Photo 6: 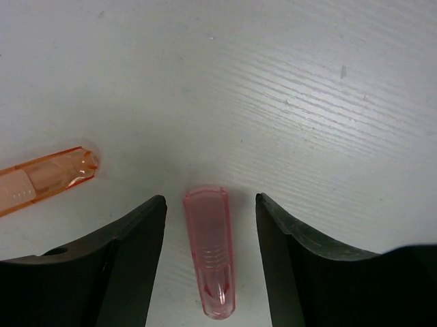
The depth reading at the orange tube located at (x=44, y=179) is 156 mm.
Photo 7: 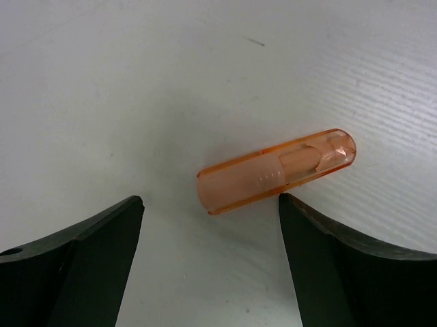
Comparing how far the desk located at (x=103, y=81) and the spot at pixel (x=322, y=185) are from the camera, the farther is the desk located at (x=103, y=81).
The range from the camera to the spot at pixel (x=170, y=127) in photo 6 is 161 mm.
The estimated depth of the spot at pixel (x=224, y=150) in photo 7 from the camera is 155 mm.
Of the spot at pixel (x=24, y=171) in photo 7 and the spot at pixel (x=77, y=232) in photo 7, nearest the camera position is the spot at pixel (x=77, y=232) in photo 7.
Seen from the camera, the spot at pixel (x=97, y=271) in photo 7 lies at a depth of 94 mm.
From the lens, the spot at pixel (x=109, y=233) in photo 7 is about 104 mm away.
